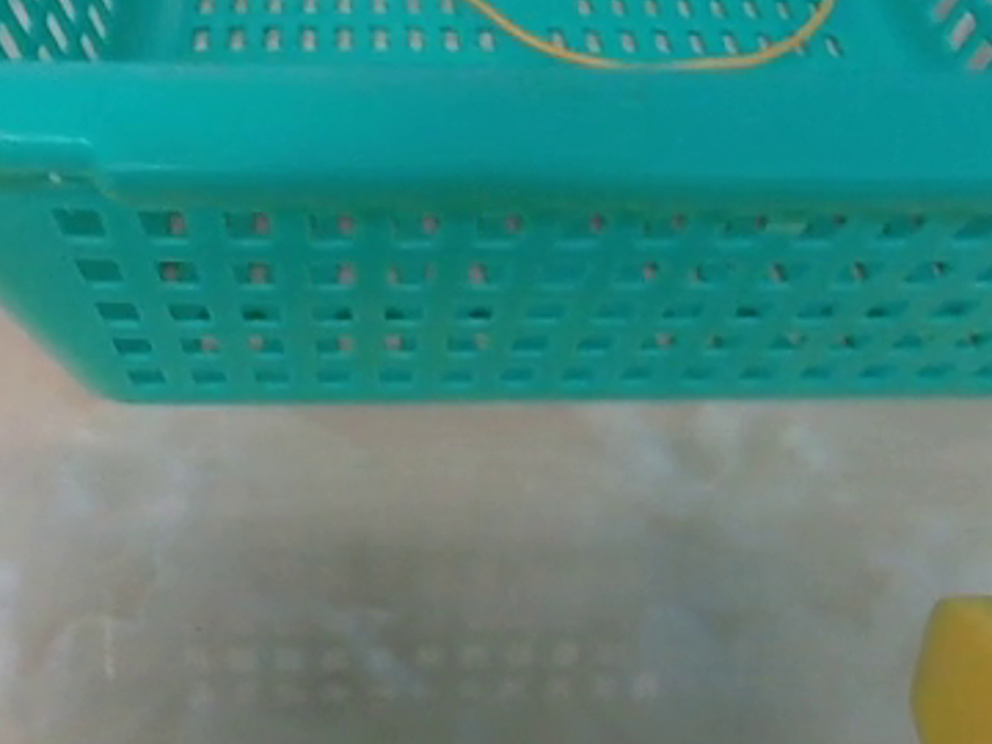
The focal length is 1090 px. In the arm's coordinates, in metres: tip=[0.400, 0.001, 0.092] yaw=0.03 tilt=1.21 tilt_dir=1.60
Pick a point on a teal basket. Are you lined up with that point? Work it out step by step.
Teal basket: at (409, 260)
Spot straight below the gripper: below the image
Error right in the image: about 0.003 m
Error up in the image: about 0.057 m
Image right, in the arm's axes = (cos(yaw), sin(yaw)) = (cos(0.03), sin(0.03)) = (1.000, 0.030)
Image up, in the arm's axes = (-sin(yaw), cos(yaw)) = (-0.030, 1.000)
Move = error right * image right + error up * image up = 0.003 * (1.000, 0.030) + 0.057 * (-0.030, 1.000) = (0.001, 0.057) m
Goal = tip + move = (0.400, 0.001) + (0.001, 0.057) = (0.401, 0.058) m
Length of the move = sqrt(0.001^2 + 0.057^2) = 0.057 m
Lined up (within 0.02 m)? 0.057 >= 0.02, so no
